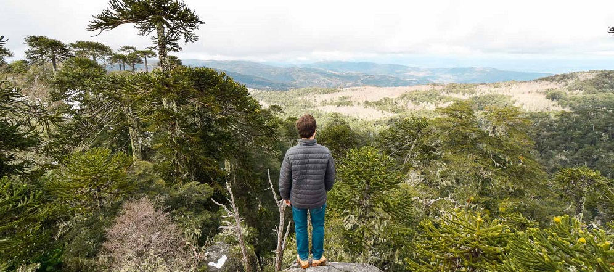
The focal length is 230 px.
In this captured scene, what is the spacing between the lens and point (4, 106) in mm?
5660

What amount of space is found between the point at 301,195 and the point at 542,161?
63084mm

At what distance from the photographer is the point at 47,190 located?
22.7ft

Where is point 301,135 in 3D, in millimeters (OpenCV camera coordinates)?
(-92, -10, 3666)

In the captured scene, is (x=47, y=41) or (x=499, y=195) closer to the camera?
(x=499, y=195)

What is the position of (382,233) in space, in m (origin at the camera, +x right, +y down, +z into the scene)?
(2.36, 3.04, 7.28)

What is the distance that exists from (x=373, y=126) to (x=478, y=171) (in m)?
68.7

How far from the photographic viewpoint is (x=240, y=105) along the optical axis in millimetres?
9312

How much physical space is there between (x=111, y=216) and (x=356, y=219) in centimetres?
850

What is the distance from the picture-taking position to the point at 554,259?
8.42 ft

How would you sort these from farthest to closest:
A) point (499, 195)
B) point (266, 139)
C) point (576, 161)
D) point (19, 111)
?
point (576, 161) > point (499, 195) > point (266, 139) > point (19, 111)

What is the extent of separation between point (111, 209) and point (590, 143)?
80.9 metres

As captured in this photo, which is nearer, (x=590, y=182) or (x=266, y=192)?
(x=590, y=182)

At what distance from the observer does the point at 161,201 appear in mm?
9391

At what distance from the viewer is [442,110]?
13773 millimetres

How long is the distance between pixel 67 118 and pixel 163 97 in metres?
2.46

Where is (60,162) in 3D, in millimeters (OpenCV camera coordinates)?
(-8094, 869, 7648)

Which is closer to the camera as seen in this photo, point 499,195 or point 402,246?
point 402,246

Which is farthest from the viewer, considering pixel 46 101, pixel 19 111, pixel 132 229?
pixel 46 101

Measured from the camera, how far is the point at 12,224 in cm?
424

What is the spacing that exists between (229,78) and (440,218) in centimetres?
913

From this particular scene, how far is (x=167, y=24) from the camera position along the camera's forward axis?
7.70 m

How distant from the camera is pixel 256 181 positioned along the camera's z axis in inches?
412
